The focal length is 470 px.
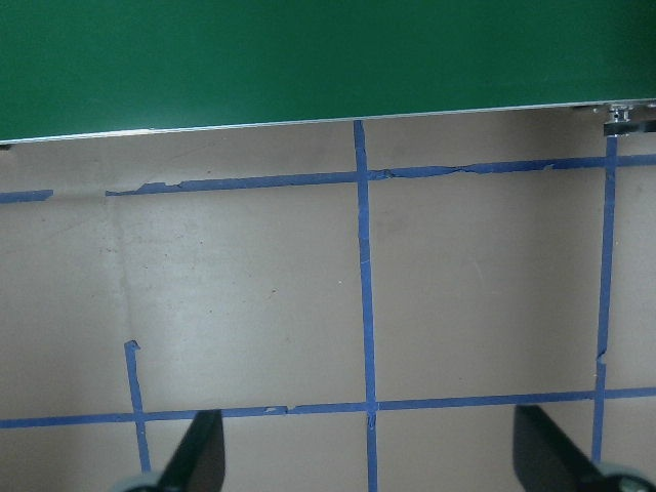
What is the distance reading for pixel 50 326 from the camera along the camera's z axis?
48.9 centimetres

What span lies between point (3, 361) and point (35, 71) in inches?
12.14

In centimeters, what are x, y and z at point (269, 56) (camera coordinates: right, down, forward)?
(-4.9, -14.7, 37.0)

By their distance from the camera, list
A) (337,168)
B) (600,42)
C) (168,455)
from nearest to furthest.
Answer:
(600,42) < (337,168) < (168,455)

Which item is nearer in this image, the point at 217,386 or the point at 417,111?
the point at 417,111

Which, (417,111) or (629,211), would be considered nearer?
(417,111)

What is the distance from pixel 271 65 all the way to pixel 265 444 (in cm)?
38.3

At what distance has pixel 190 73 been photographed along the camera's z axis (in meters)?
0.37

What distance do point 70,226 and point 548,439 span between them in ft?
1.56

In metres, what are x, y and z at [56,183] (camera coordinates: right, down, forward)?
(-0.269, -0.060, 0.462)

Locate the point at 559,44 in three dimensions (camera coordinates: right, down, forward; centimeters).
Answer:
(17.6, -15.6, 36.7)

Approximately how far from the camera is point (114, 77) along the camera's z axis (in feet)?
1.22

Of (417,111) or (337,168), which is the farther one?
(337,168)

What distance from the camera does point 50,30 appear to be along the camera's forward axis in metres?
0.37

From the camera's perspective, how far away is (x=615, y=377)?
1.620 ft

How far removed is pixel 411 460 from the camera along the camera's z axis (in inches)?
20.17

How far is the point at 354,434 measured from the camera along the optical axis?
1.664 ft

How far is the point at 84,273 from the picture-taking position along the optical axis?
0.48 metres

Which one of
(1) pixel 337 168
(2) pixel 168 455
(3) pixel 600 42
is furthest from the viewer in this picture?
(2) pixel 168 455

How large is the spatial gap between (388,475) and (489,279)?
240 mm

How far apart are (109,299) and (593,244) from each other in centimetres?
49.0

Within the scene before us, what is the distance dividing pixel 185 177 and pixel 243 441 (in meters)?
0.28

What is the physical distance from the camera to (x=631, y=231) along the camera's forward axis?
46.6 centimetres
